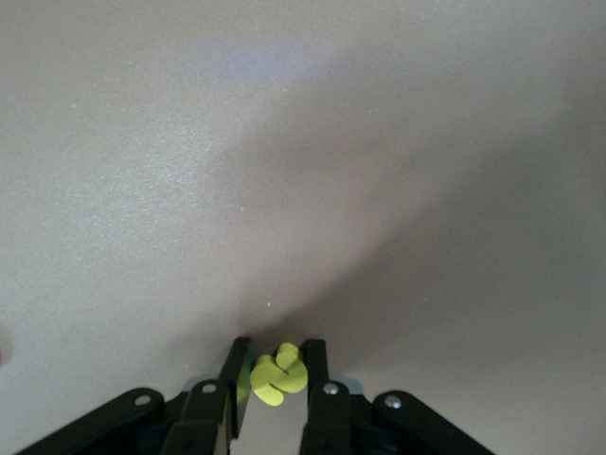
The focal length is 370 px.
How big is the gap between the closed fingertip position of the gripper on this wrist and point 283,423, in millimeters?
28

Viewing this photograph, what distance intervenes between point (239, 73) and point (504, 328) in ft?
0.493

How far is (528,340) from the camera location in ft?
0.512

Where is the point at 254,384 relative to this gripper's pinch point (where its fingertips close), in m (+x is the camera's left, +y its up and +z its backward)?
(0.010, -0.005, 0.012)

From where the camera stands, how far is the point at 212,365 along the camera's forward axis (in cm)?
15.9

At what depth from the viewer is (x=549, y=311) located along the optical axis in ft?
0.504

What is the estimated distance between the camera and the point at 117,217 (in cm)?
14.8

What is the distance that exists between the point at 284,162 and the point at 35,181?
0.101 metres

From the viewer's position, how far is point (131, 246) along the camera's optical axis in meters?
0.150

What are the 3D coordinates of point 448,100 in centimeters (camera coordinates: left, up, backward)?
(-5.4, 4.9, -13.9)

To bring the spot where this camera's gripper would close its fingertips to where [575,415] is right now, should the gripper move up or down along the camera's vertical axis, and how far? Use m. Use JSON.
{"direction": "down", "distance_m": 0.024}

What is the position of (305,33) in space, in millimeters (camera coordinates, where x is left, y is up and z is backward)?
(0, 72, -135)

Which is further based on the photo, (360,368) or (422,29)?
(360,368)

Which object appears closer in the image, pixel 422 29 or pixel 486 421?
pixel 422 29

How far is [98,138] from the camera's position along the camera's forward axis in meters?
0.143

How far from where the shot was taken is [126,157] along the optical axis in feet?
0.472

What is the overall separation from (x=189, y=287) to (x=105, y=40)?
100 millimetres

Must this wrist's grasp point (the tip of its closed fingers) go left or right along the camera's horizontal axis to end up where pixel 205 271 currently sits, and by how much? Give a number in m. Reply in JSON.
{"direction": "left", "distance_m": 0.030}

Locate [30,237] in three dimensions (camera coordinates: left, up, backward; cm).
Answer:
(11.3, -0.3, -15.0)

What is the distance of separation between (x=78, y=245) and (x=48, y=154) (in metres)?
0.037

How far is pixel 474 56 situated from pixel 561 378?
5.55 inches

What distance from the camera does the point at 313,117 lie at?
0.140 m

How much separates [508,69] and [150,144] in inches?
5.52

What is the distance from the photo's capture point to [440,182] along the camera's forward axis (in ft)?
0.474
